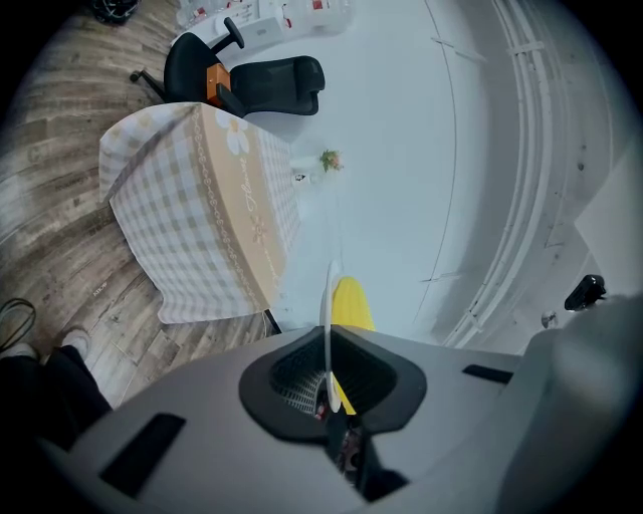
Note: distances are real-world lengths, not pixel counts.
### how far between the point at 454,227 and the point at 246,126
176.0 cm

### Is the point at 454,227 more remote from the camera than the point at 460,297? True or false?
false

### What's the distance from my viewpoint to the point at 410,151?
94.2 cm

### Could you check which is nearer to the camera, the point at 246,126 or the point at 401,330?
the point at 246,126

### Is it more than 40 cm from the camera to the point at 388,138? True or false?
true

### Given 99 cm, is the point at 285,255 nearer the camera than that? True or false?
true

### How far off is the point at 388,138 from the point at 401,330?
243.1 cm

